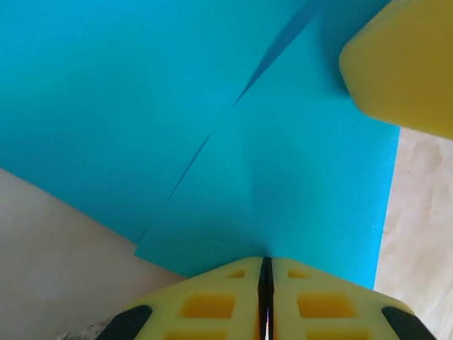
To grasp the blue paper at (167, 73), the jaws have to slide left.
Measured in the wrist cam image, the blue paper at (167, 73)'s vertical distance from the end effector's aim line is two inches up.
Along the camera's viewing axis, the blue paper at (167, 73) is three inches out.
